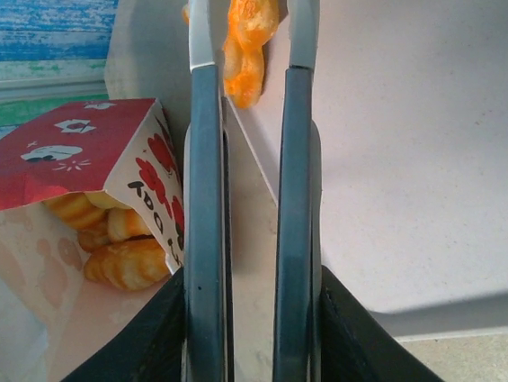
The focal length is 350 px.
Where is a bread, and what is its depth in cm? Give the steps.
Position in the image: (130, 265)
Edge pixels: (120, 242), (129, 289)
Size in pixels = sqrt((129 - 120)^2 + (289 - 242)^2) = 48 px
True size ≈ 5.0 cm
Depth = focal length * true size / size in pixels = 350 * 5.0 / 48 = 36.5 cm
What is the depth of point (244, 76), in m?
0.220
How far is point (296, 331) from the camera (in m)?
0.072
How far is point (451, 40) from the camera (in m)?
0.130
